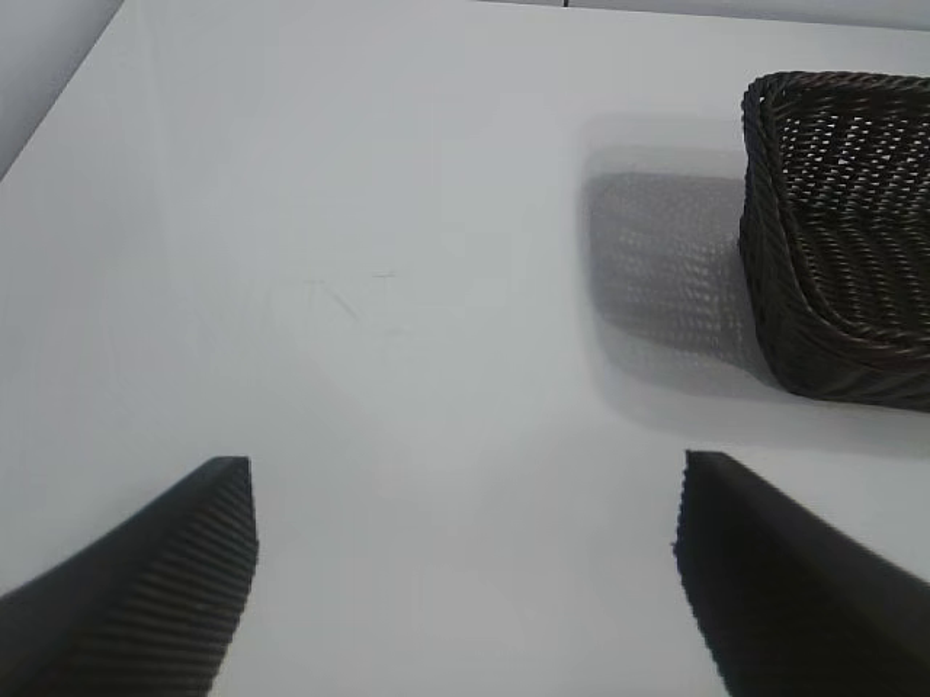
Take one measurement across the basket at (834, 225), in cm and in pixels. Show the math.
Real size ~ 18.8 cm
Edge pixels: (834, 73), (834, 400)
Size in pixels = 400 - 73 = 327 px
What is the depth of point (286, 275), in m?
0.455
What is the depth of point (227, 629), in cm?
11.1
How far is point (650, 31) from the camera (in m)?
0.638
